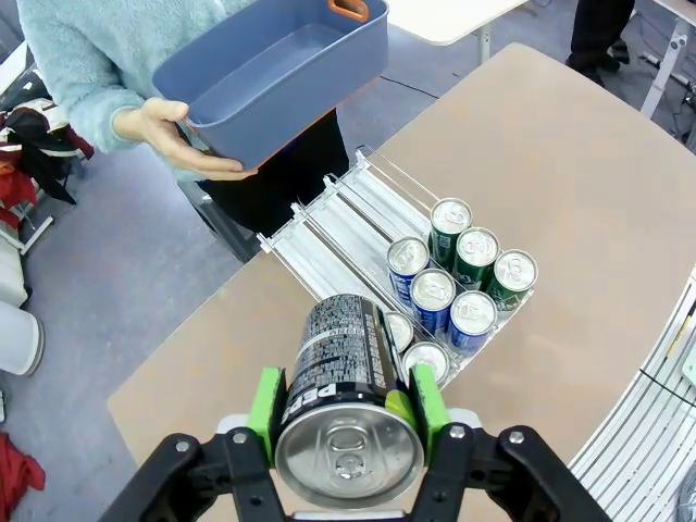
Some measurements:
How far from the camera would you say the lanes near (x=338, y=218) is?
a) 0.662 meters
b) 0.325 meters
a
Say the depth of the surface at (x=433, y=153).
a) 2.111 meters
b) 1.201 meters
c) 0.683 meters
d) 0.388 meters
c
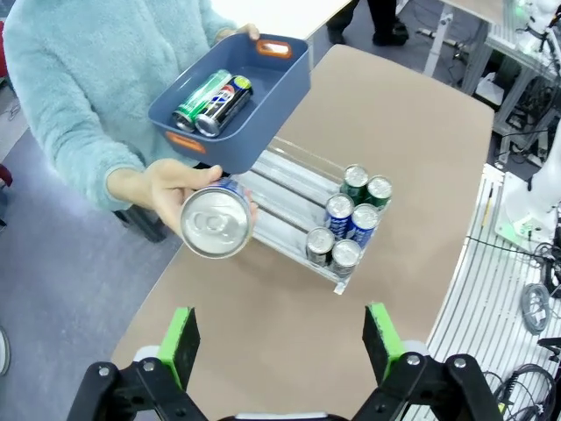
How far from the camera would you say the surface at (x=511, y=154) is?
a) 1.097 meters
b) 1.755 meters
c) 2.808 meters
b
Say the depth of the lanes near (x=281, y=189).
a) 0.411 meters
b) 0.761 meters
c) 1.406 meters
b
